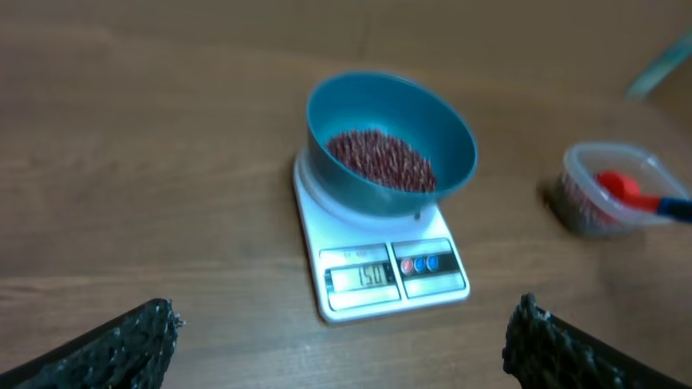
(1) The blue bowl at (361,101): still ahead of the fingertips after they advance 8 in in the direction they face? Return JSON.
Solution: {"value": true}
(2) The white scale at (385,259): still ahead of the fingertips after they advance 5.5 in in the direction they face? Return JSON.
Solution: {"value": true}
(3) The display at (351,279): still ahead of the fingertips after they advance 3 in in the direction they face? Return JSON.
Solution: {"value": true}
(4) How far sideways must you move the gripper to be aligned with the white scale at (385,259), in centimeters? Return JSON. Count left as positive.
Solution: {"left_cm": -3.6}
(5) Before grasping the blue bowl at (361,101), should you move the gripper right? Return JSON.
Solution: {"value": true}
